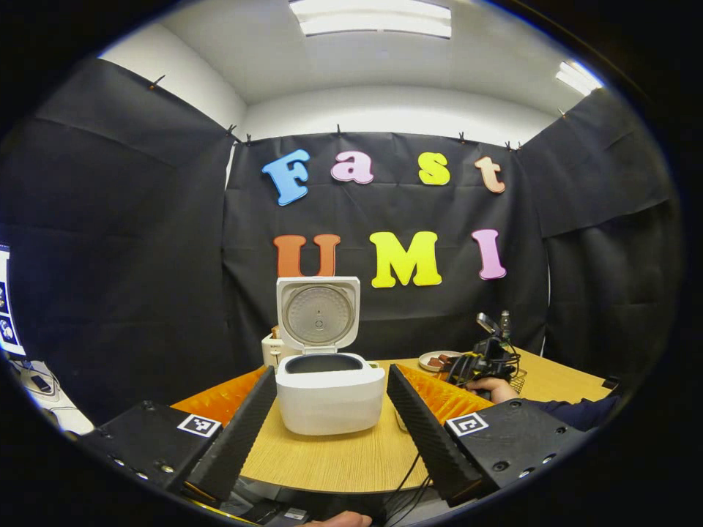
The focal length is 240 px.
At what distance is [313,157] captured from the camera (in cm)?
117.6

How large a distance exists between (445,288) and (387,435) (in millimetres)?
869

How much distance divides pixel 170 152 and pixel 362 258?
108.0cm

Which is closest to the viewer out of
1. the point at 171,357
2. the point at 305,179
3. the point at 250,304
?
the point at 171,357

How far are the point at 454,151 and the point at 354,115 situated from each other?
825 mm

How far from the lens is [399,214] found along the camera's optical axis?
1.16 m

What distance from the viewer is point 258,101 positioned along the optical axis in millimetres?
1699

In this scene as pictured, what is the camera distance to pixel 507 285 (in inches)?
43.24

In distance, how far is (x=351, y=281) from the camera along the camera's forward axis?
0.65m

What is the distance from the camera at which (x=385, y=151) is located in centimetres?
120.4

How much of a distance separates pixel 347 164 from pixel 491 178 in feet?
2.93

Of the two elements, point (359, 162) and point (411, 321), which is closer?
point (411, 321)

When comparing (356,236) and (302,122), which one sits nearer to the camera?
(356,236)

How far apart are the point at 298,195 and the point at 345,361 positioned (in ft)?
3.08

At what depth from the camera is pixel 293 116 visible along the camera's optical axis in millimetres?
1602

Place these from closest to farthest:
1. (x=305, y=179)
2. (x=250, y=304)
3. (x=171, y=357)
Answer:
(x=171, y=357) < (x=250, y=304) < (x=305, y=179)

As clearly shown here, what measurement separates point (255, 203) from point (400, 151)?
0.89m

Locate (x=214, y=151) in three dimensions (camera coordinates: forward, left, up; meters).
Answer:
(0.932, 0.707, 0.678)

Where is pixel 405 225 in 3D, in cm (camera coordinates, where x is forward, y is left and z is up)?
(115.6, -27.6, 21.9)

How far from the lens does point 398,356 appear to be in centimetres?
103.4

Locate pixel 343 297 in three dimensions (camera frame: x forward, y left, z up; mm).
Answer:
(647, 21, -108)

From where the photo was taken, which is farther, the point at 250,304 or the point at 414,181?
the point at 414,181

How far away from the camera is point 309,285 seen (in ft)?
2.05
